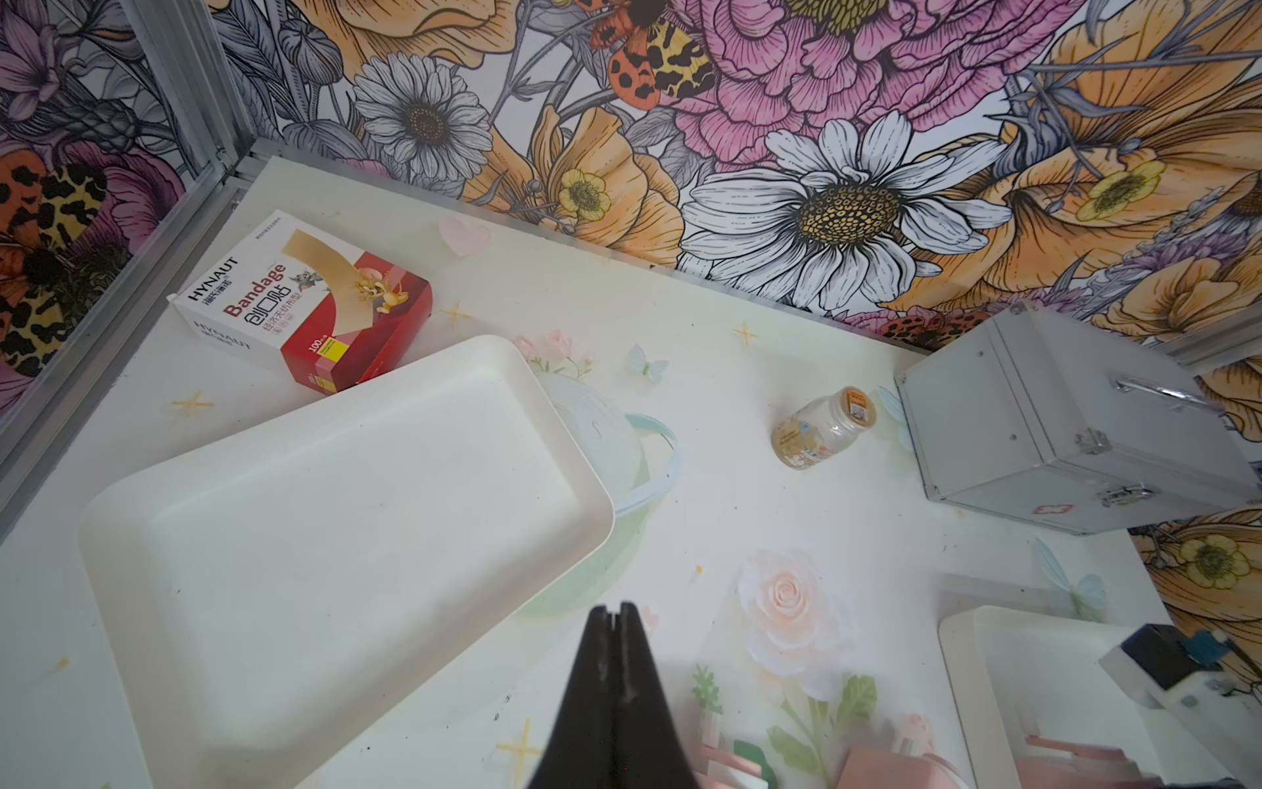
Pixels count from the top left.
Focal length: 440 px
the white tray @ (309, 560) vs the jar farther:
jar
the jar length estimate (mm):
102
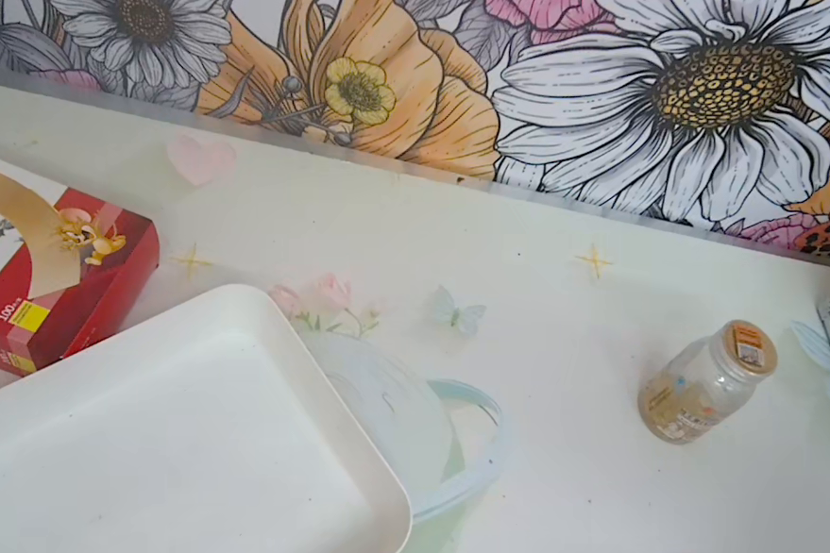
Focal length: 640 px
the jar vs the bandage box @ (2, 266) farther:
jar
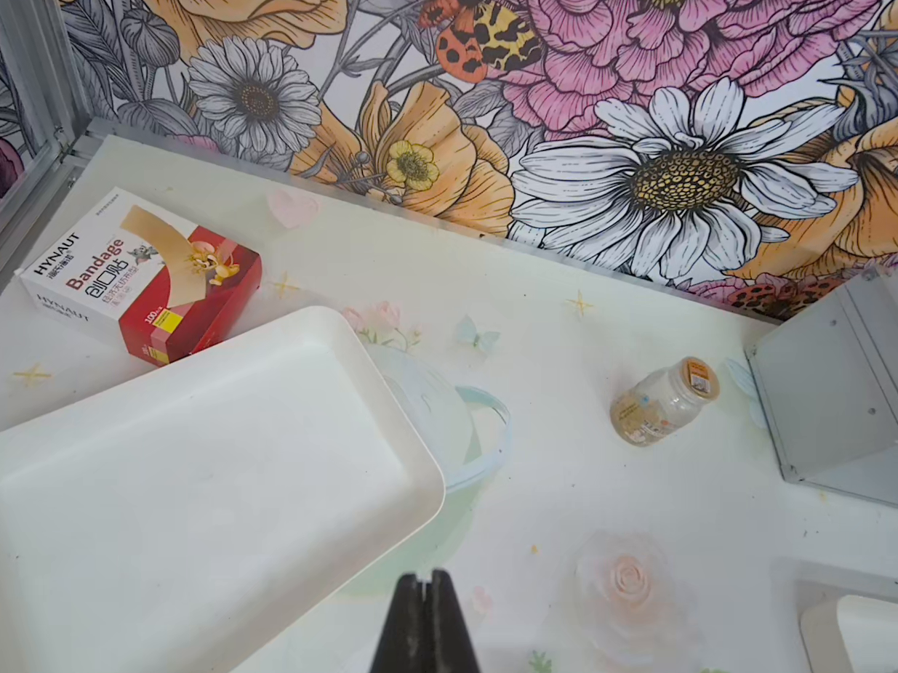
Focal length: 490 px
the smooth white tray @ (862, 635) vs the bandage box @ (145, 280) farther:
smooth white tray
